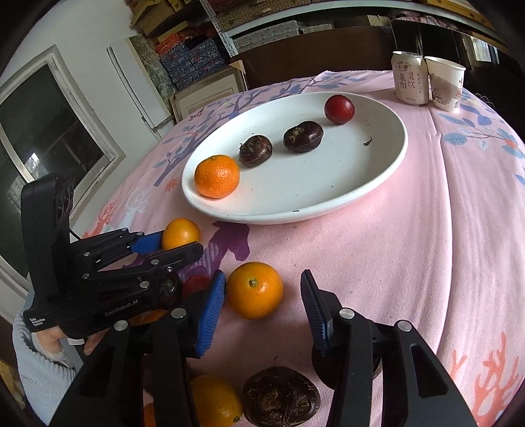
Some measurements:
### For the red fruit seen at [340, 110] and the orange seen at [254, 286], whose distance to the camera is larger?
The red fruit lies farther out.

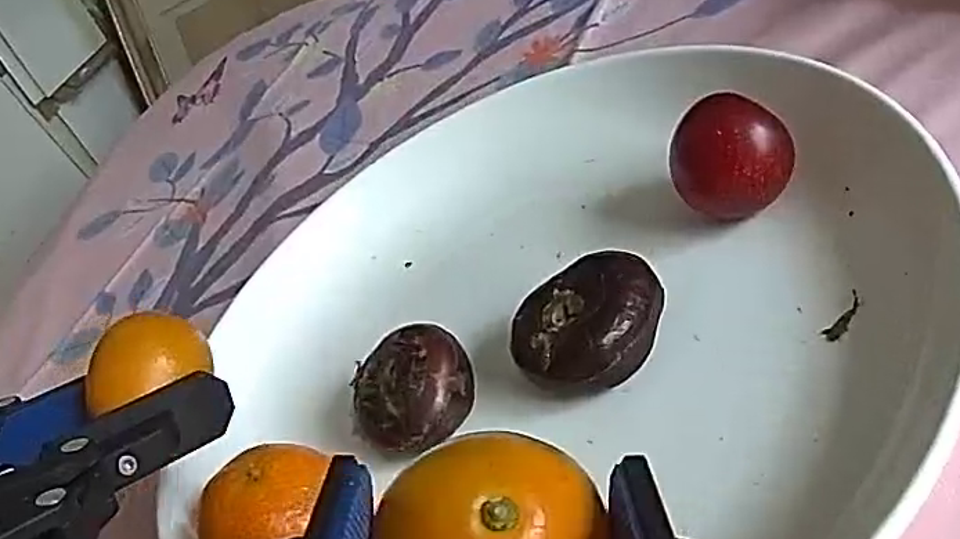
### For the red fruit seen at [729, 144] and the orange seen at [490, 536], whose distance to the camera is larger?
The red fruit lies farther out.

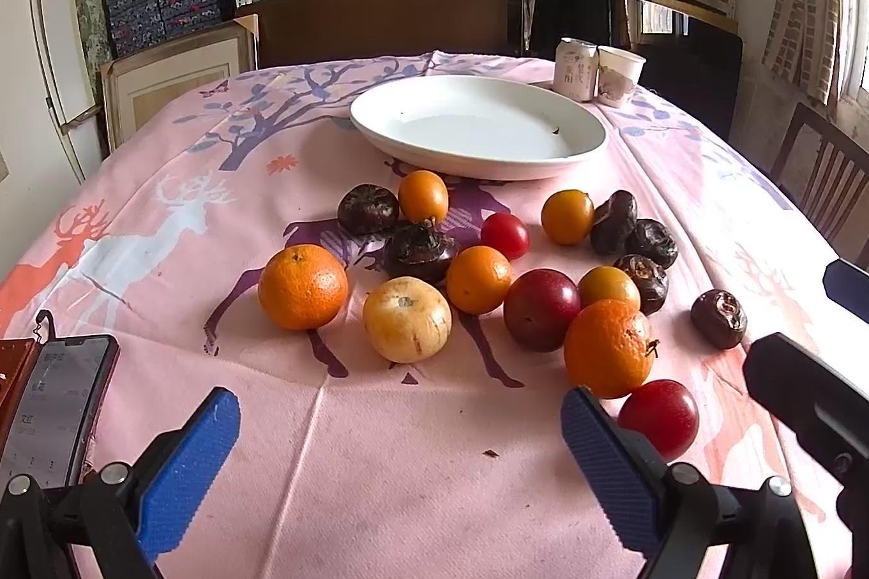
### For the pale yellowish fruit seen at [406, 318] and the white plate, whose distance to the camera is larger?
The white plate lies farther out.

